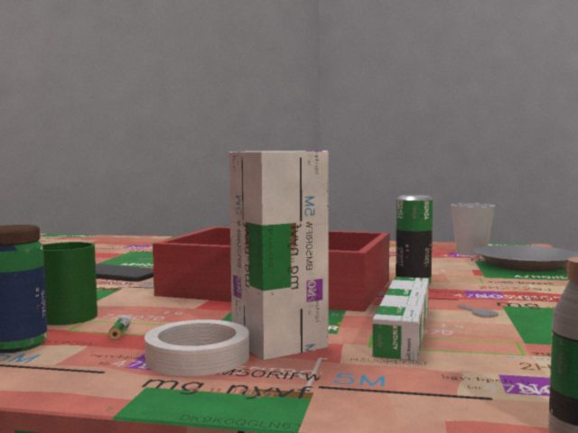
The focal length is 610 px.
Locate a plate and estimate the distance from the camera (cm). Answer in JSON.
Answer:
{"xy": [526, 254], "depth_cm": 111.9}

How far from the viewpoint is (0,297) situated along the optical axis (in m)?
0.600

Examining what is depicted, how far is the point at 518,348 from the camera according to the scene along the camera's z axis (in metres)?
0.616

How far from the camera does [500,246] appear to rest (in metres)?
1.140

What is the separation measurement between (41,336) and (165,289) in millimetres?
235

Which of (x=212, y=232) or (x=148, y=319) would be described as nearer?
(x=148, y=319)

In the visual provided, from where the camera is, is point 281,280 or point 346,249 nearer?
point 281,280

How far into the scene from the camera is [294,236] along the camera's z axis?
1.936 feet

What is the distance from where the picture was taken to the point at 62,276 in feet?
2.315

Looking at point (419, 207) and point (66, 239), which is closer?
point (419, 207)

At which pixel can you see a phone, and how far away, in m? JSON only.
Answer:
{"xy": [123, 272], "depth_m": 0.981}

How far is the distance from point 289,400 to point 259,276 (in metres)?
0.132

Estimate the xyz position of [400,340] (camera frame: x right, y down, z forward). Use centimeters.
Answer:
(10.7, 11.9, 58.2)

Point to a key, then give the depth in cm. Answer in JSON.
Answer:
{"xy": [480, 312], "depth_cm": 74.2}

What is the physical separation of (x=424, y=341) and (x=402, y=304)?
46mm

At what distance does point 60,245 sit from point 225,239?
31.4 centimetres

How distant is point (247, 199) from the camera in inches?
23.44

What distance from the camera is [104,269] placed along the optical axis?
1013mm

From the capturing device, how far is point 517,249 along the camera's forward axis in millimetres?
1134

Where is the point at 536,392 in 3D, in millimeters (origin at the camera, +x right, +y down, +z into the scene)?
(205, 146, 502)
